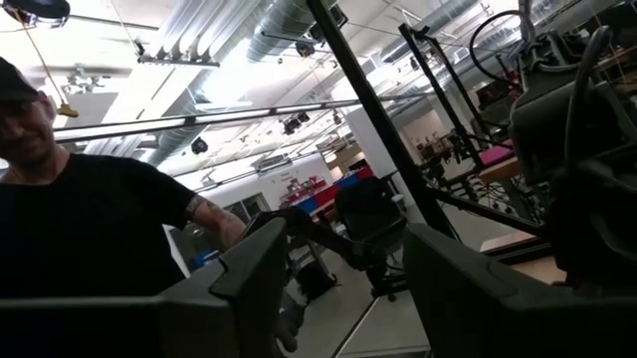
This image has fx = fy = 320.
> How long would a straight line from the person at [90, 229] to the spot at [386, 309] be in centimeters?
around 260 centimetres
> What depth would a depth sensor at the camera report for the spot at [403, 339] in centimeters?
around 224 centimetres
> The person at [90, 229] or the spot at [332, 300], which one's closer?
the person at [90, 229]
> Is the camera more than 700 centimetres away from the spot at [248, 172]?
no
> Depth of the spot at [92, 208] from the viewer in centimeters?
around 74 centimetres
